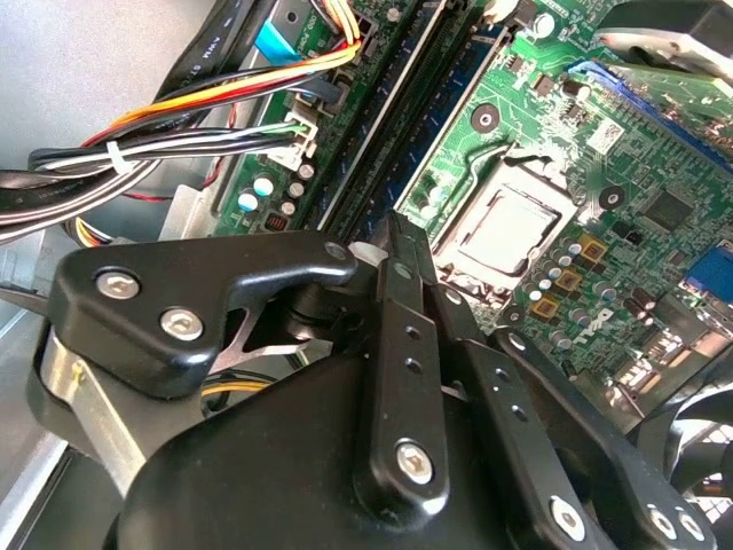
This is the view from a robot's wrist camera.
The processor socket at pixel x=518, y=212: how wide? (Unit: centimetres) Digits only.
5.6
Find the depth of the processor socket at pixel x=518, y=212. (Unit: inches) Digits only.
8.0
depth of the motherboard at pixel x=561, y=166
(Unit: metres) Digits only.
0.198
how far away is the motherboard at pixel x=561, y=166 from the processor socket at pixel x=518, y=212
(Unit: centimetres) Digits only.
2.7
